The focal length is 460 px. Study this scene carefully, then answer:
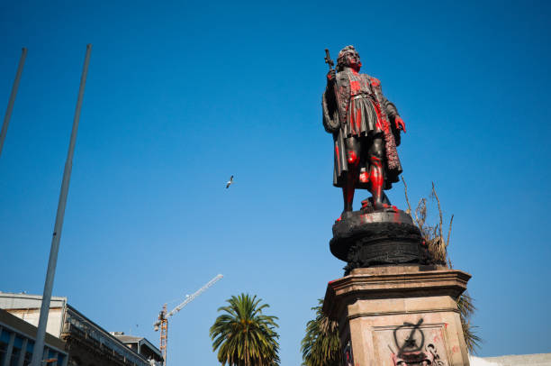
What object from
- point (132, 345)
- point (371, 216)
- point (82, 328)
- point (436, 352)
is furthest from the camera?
point (132, 345)

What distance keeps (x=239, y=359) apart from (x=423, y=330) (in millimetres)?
32535

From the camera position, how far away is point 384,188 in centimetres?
766

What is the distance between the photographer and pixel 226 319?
38.6 m

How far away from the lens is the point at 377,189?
7090mm

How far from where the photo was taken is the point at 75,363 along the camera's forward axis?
36.5m

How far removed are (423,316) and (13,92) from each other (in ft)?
41.8

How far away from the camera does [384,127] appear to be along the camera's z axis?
24.3 ft

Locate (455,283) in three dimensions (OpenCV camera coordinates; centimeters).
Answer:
(233, 130, 592)

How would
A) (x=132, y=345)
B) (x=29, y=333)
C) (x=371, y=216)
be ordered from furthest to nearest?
(x=132, y=345), (x=29, y=333), (x=371, y=216)

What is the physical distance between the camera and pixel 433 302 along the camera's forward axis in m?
5.94

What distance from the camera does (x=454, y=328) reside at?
5746mm

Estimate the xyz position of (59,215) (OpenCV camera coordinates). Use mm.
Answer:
(-5081, 753, 10758)

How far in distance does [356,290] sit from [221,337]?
34049 millimetres

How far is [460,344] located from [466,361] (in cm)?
20

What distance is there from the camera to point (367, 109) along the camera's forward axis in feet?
24.3

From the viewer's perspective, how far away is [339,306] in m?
6.39

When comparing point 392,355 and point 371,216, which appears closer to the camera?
point 392,355

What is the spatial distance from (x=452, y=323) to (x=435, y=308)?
0.26m

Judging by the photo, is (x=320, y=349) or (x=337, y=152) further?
(x=320, y=349)

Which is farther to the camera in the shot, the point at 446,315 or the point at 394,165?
the point at 394,165

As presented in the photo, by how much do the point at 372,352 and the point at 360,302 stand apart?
63 centimetres

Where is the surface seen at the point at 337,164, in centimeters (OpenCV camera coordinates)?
(99, -30, 735)
